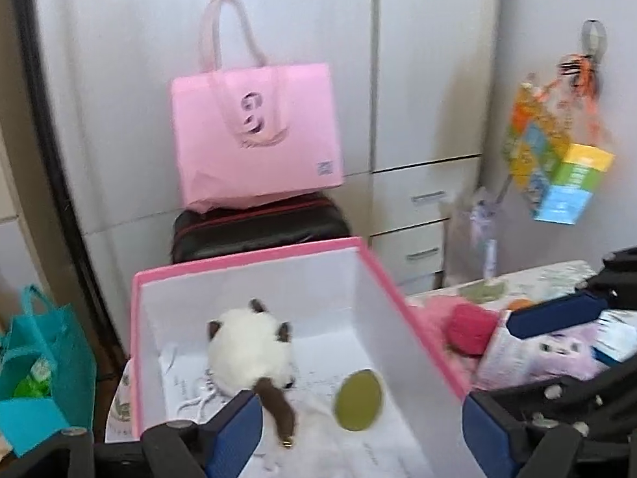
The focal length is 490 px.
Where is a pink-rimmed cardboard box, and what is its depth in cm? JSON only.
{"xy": [418, 477], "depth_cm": 35.7}
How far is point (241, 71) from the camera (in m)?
0.844
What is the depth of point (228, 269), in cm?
40.5
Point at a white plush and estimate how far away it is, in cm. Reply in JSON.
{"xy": [245, 351], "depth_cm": 37.5}
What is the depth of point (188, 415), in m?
0.393
